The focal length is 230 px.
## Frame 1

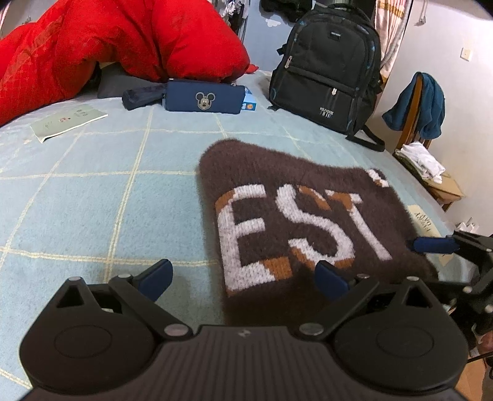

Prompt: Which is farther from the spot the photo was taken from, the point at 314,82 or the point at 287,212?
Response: point at 314,82

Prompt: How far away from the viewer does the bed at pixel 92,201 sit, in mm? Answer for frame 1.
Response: 250

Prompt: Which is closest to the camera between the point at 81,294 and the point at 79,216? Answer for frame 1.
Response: point at 81,294

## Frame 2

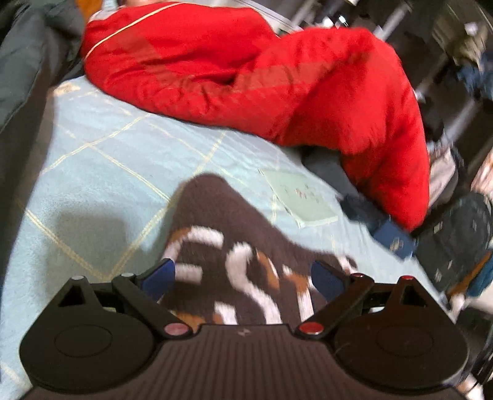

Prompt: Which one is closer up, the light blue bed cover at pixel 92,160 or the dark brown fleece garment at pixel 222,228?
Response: dark brown fleece garment

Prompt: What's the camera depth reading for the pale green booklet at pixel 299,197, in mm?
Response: 504

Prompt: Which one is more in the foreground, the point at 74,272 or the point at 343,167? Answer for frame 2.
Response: point at 74,272

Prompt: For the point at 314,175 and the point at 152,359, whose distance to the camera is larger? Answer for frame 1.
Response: point at 314,175

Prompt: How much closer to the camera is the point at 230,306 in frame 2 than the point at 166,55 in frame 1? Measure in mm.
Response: 346

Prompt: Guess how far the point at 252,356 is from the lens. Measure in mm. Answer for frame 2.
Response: 50

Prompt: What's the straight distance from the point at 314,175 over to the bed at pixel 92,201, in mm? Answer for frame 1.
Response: 280

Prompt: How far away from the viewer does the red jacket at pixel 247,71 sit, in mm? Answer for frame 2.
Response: 428

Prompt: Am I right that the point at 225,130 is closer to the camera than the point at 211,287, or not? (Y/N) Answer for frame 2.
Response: N

